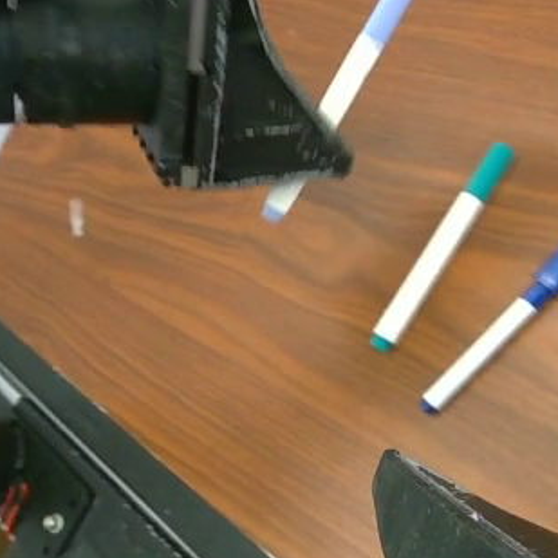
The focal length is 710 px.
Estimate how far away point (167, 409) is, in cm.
48.2
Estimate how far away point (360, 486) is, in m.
0.379
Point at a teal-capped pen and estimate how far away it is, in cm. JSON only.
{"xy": [470, 201], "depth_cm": 36.9}
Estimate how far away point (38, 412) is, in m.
0.568
